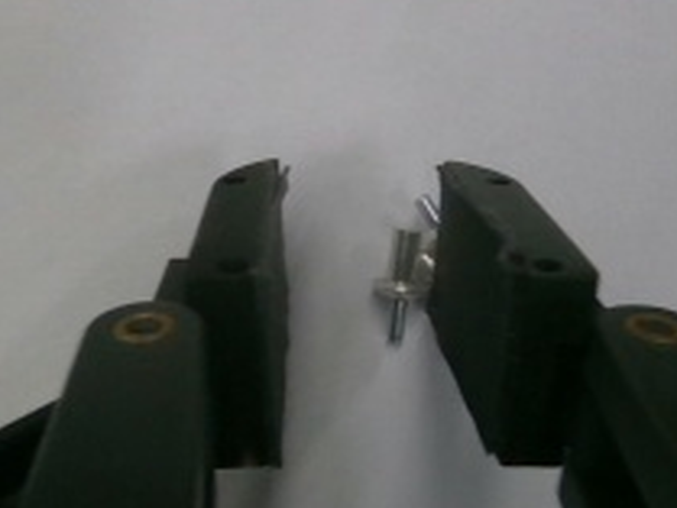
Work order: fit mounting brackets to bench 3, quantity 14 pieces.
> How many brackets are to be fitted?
The work order calls for 14 pieces.
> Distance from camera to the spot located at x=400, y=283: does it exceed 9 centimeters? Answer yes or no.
Yes.
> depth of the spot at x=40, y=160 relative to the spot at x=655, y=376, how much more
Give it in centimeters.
4.4 centimeters.
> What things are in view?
Two dark gripper fingers, some small silvery metal parts and a plain pale surface are in view.
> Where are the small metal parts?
The small metal parts are next to the right gripper finger, over a pale surface.
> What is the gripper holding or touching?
Possibly touching small metal parts
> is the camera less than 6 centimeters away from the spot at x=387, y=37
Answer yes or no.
No.
